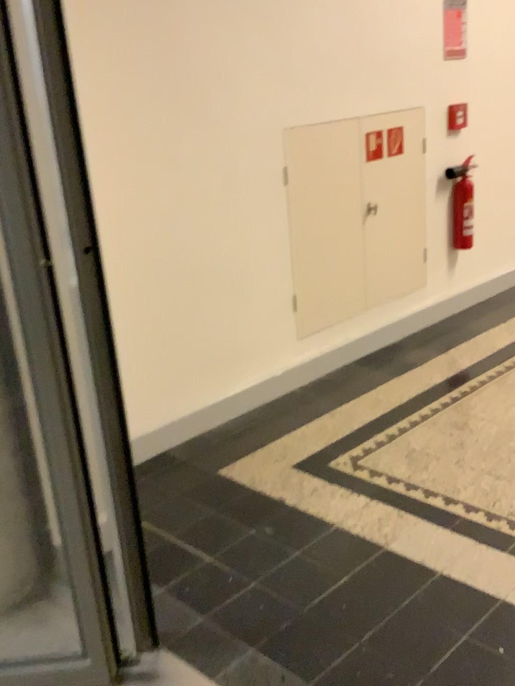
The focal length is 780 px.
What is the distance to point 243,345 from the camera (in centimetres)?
356

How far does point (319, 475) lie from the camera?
2953mm

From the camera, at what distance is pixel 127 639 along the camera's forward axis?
6.78 ft

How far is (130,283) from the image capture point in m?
3.02

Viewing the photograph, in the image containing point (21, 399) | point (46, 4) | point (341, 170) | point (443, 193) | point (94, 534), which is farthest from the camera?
point (443, 193)

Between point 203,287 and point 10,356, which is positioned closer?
point 10,356

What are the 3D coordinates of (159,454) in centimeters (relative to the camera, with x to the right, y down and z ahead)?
(-40, 46, 321)

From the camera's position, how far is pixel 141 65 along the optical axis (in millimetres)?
2902

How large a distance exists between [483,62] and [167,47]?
7.70ft

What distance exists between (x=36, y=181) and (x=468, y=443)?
208 centimetres

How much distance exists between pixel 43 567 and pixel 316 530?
2.93 ft

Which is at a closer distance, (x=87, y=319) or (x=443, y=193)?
(x=87, y=319)

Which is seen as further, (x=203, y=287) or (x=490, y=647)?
(x=203, y=287)

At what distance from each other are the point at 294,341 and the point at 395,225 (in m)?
0.96

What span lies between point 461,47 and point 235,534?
3.10 m

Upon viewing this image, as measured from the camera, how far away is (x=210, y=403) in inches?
137

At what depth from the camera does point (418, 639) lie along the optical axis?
2061mm

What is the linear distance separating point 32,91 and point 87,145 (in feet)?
3.98

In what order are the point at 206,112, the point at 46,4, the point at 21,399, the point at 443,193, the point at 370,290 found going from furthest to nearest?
the point at 443,193, the point at 370,290, the point at 206,112, the point at 46,4, the point at 21,399

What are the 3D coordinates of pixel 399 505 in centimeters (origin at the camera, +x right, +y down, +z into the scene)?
(49, 56, 271)

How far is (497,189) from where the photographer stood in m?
4.88

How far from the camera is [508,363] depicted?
387cm

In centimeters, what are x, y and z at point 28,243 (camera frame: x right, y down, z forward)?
(-48, -21, 166)
